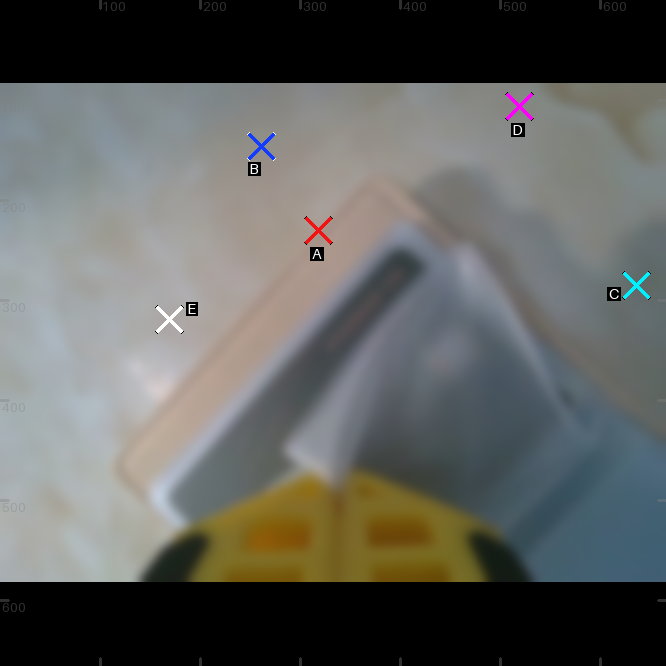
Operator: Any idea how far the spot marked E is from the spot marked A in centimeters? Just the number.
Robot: 4.9
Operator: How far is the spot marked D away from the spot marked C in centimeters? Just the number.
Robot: 5.4
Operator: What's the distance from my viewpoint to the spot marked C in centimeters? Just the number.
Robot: 9.9
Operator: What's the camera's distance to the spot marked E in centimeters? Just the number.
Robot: 11.5
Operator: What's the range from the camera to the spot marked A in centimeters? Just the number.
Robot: 11.0
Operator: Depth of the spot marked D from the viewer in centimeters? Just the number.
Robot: 10.5
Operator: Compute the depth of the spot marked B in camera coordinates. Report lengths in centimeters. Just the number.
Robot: 11.4
